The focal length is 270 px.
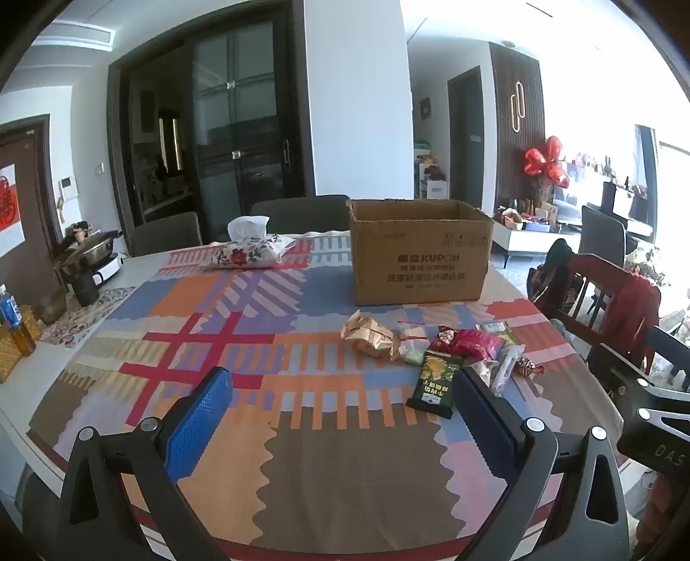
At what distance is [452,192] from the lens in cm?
325.1

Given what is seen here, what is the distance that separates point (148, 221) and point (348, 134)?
1800 mm

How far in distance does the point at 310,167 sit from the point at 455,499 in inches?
61.41

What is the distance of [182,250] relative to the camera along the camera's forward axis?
769 millimetres

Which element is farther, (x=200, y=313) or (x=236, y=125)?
(x=236, y=125)

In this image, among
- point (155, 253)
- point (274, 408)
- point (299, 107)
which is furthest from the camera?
point (299, 107)

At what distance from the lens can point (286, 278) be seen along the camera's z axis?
554 millimetres

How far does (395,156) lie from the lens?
1383 mm

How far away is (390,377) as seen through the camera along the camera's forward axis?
0.304 m

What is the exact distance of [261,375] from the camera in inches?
12.49

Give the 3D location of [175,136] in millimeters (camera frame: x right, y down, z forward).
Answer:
(-2394, -2262, 2771)

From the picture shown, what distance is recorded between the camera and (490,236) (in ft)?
1.210

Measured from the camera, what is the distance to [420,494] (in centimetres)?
17.6

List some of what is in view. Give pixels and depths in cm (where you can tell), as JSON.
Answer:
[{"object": "pot", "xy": [88, 250]}, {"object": "floral tissue pouch", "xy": [253, 253], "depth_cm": 58.7}, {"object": "dark green packet", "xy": [432, 384], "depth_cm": 27.2}, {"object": "open cardboard box", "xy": [420, 255], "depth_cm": 38.9}, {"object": "red-pink packet", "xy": [468, 342], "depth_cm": 30.7}, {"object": "crinkled tan packet", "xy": [371, 338], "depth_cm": 32.3}]

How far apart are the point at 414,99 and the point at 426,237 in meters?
4.921

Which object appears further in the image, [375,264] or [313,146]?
[313,146]

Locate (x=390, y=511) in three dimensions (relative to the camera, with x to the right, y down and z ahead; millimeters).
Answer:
(42, 185, 166)

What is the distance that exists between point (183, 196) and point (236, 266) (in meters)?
2.486
